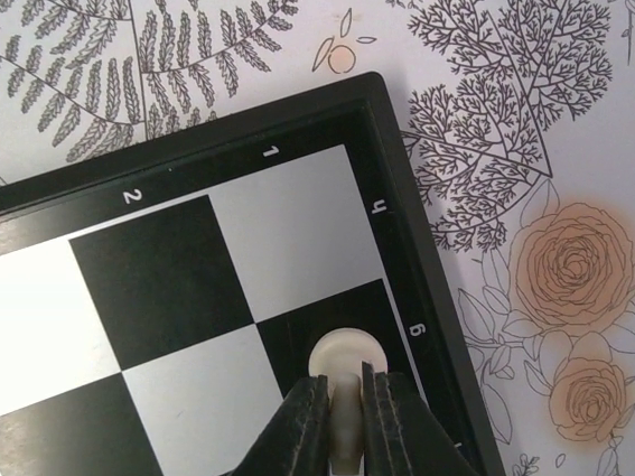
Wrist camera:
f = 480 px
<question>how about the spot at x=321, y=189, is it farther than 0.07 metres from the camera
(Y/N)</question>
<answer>Y</answer>
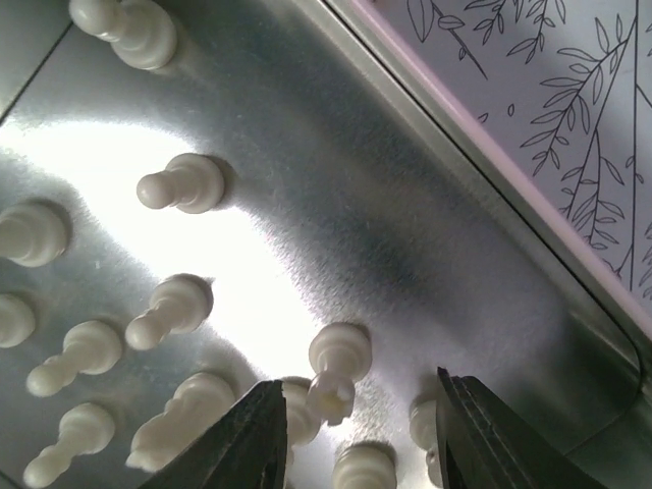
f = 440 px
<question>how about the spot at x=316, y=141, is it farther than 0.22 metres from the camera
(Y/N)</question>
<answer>N</answer>
